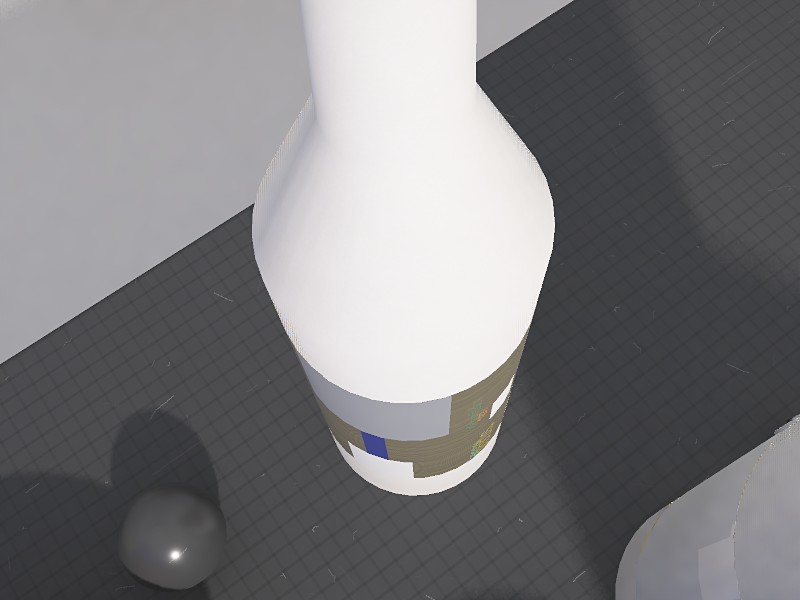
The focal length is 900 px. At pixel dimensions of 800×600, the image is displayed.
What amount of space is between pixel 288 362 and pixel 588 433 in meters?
0.137

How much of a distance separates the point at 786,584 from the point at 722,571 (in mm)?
41

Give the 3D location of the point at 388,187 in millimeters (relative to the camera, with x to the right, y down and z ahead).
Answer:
(-2, -22, 174)

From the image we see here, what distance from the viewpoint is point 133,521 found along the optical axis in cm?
34.4

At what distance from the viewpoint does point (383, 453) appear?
310mm

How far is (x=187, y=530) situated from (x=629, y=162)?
0.876ft

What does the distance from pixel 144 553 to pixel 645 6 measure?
1.196 feet

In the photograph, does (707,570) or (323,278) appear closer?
(323,278)

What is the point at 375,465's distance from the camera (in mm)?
337

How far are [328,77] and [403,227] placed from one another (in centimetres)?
4.0

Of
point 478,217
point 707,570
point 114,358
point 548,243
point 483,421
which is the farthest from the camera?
point 114,358

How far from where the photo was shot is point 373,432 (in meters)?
0.284

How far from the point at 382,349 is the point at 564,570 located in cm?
20.4

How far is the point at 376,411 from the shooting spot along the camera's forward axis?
256mm

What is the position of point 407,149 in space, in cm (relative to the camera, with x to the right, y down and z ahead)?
(0.1, -2.8, 16.5)

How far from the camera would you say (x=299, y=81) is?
1204 millimetres

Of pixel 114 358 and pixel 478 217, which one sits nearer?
pixel 478 217

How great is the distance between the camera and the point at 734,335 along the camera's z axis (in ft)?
1.330

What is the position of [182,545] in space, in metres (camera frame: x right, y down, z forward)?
(-0.082, 0.093, 0.340)

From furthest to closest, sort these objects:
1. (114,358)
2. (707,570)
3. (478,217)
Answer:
1. (114,358)
2. (707,570)
3. (478,217)

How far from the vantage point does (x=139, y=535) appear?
340 mm

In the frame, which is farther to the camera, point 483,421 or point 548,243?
point 483,421

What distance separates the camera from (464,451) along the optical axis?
1.066 ft
